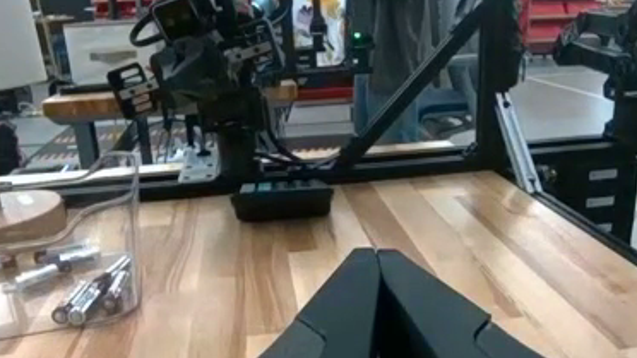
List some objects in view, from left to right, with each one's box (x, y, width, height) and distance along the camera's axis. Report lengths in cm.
1. silver battery: [14, 264, 48, 25], 52.5 cm
2. silver battery: [68, 281, 35, 44], 47.0 cm
3. silver battery: [103, 271, 29, 42], 50.0 cm

